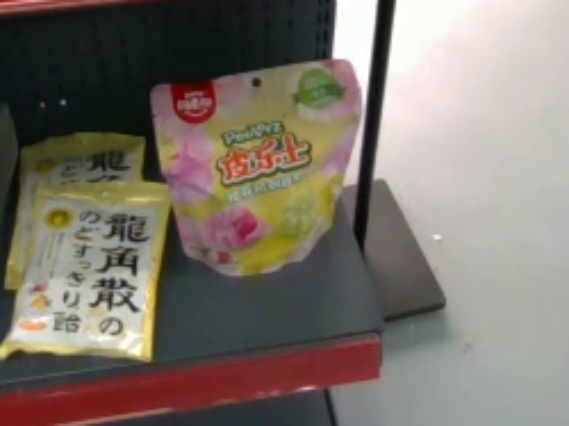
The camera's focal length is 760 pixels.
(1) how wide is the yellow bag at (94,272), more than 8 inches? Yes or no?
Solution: No.
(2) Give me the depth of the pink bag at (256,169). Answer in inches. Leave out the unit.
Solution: 25.4
